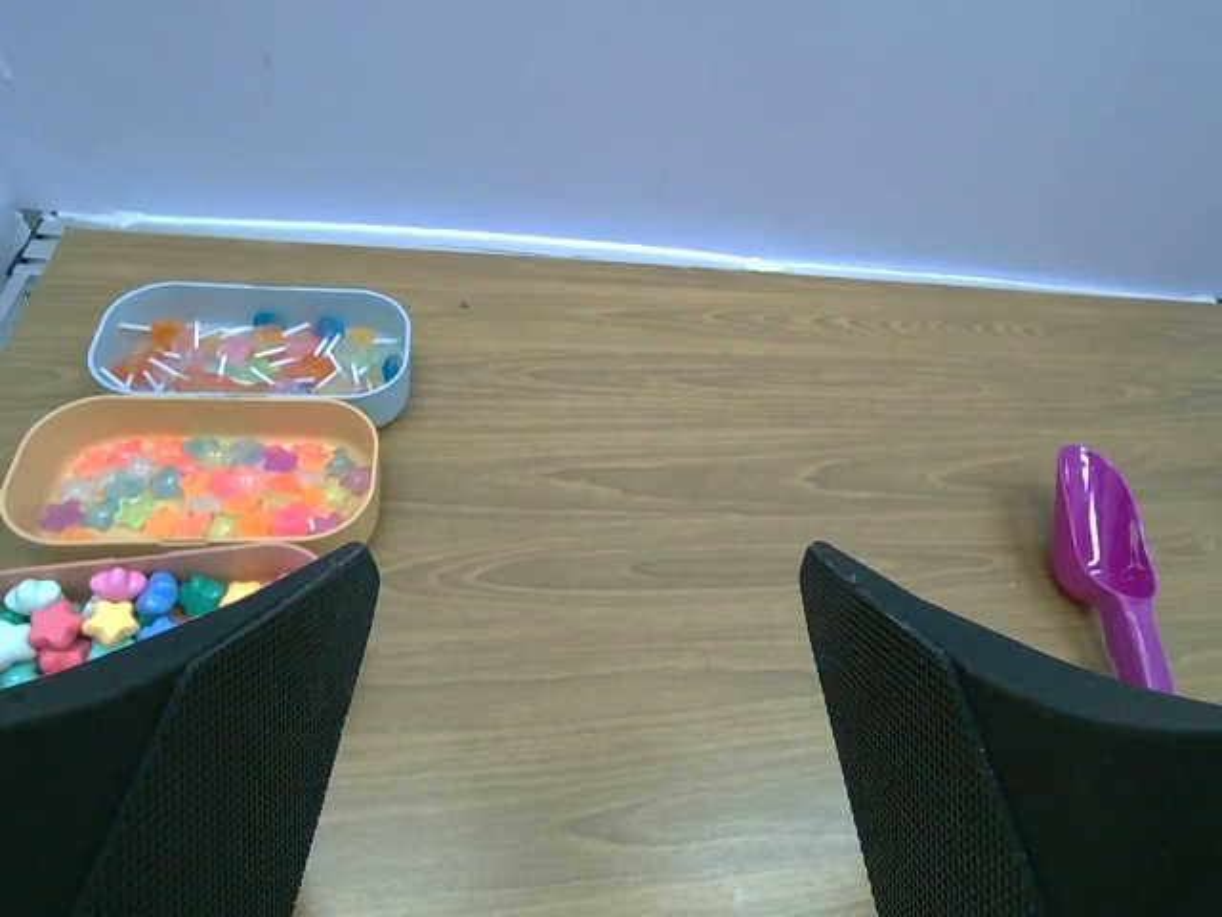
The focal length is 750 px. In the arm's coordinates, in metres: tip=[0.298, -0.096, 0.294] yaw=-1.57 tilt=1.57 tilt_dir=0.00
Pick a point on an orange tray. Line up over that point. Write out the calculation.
Orange tray: at (369, 507)
Going straight down, the gripper lands at: (503, 866)
Offset right in the image ≈ -0.095 m
Offset up in the image ≈ 0.175 m
Image right, in the arm's axes = (cos(yaw), sin(yaw)) = (cos(-1.57), sin(-1.57)) = (0.001, -1.000)
Image up, in the arm's axes = (-sin(yaw), cos(yaw)) = (1.000, 0.001)
Move = offset right · image right + offset up · image up = -0.095 · (0.001, -1.000) + 0.175 · (1.000, 0.001) = (0.175, 0.095) m
Goal = tip + move = (0.298, -0.096) + (0.175, 0.095) = (0.473, -0.001) m
Length of the move = √(0.175² + 0.095²) = 0.199 m
Already lined up (within 0.02 m)? 0.199 ≥ 0.02, so no
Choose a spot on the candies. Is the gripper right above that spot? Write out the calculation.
Candies: at (210, 491)
Going straight down, the gripper lands at: (503, 866)
Offset right in the image ≈ -0.191 m
Offset up in the image ≈ 0.187 m
Image right, in the arm's axes = (cos(yaw), sin(yaw)) = (cos(-1.57), sin(-1.57)) = (0.001, -1.000)
Image up, in the arm's axes = (-sin(yaw), cos(yaw)) = (1.000, 0.001)
Move = offset right · image right + offset up · image up = -0.191 · (0.001, -1.000) + 0.187 · (1.000, 0.001) = (0.187, 0.191) m
Goal = tip + move = (0.298, -0.096) + (0.187, 0.191) = (0.485, 0.095) m
Length of the move = √(0.187² + 0.191²) = 0.267 m
Lined up (within 0.02 m)? 0.267 ≥ 0.02, so no
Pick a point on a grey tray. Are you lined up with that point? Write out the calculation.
Grey tray: at (392, 392)
Going straight down, the gripper lands at: (503, 866)
Offset right in the image ≈ -0.100 m
Offset up in the image ≈ 0.268 m
Image right, in the arm's axes = (cos(yaw), sin(yaw)) = (cos(-1.57), sin(-1.57)) = (0.001, -1.000)
Image up, in the arm's axes = (-sin(yaw), cos(yaw)) = (1.000, 0.001)
Move = offset right · image right + offset up · image up = -0.100 · (0.001, -1.000) + 0.268 · (1.000, 0.001) = (0.268, 0.100) m
Goal = tip + move = (0.298, -0.096) + (0.268, 0.100) = (0.566, 0.004) m
Length of the move = √(0.268² + 0.100²) = 0.286 m
Lined up (within 0.02 m)? 0.286 ≥ 0.02, so no
